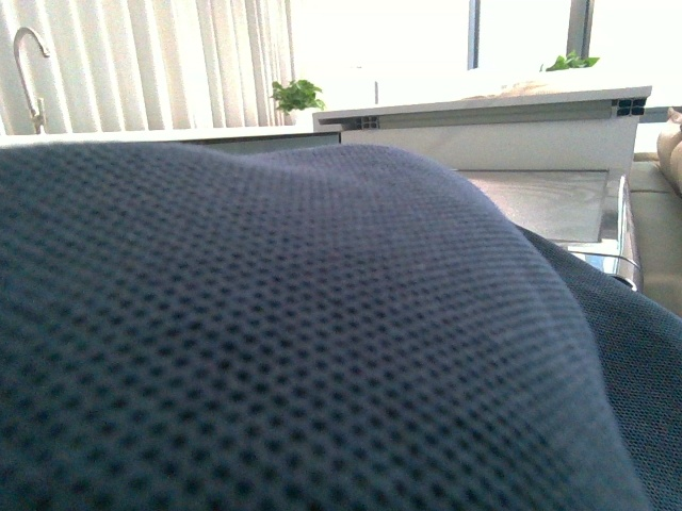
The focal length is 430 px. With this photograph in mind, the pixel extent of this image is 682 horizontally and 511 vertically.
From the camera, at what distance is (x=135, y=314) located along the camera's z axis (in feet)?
0.182

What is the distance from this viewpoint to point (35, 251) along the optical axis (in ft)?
0.190

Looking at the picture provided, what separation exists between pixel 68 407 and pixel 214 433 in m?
0.017

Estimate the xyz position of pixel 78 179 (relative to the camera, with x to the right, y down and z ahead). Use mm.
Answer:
(-42, -13, 67)

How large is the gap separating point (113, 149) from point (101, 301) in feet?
0.099

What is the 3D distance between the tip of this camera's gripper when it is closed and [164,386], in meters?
0.058

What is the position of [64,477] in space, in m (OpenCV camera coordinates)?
(-0.030, 0.023, 0.045)

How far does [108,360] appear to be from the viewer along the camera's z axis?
2.04 inches

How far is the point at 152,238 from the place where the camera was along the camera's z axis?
0.063 meters

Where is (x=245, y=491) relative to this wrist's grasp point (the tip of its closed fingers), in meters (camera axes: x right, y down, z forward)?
(-0.019, 0.004, -0.053)

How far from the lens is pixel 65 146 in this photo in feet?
0.229

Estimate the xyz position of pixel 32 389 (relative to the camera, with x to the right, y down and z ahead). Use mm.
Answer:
(-36, 15, 49)

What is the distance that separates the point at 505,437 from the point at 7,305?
68 mm

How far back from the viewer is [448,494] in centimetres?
5.3

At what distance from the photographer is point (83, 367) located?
51 millimetres

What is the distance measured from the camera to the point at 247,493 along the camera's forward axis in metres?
0.048

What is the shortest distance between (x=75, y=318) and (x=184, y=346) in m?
0.014

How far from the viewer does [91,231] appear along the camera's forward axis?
62 mm
